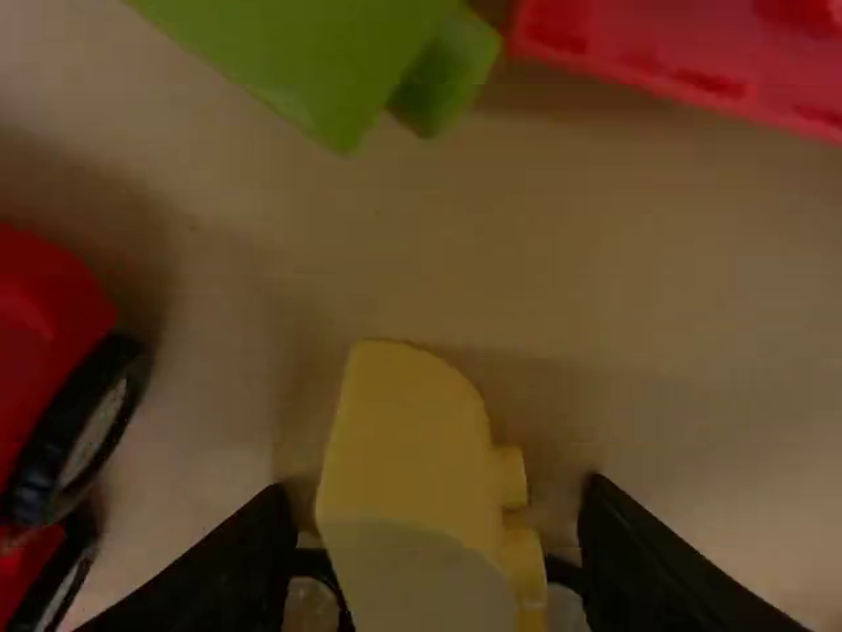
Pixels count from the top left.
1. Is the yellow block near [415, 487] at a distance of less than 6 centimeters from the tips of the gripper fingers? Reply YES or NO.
YES
